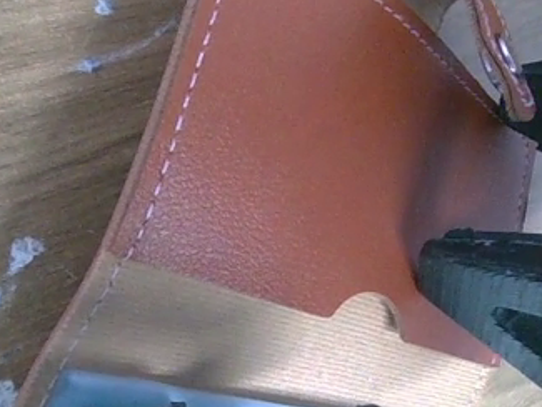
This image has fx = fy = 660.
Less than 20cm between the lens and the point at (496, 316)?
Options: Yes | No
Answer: Yes
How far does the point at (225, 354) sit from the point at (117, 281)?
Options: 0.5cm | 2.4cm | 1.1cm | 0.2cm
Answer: 2.4cm
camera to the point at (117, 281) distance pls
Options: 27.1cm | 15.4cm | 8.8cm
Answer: 8.8cm
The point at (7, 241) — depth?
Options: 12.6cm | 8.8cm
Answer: 8.8cm
